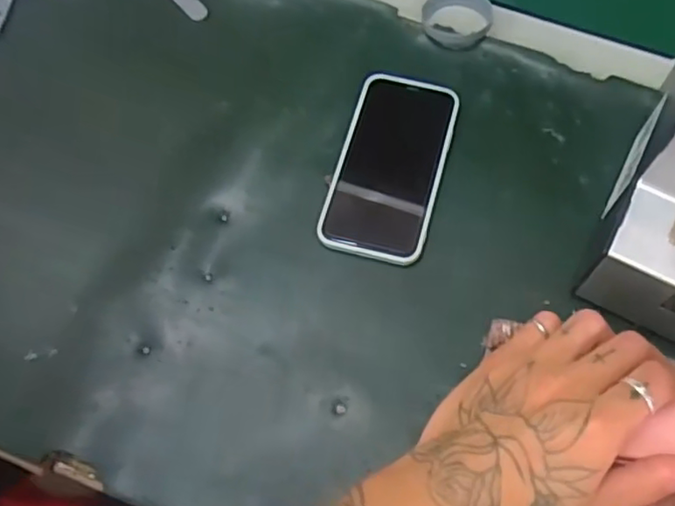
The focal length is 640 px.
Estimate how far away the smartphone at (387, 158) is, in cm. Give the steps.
Edges: (412, 79), (365, 257)
Physical span across the line of sight ≈ 13.5 cm
Apparent span = √((412 - 365)² + (257 - 79)²) = 184 px
Depth = focal length × physical span / apparent span = 640 × 13.5 / 184 = 47.0 cm
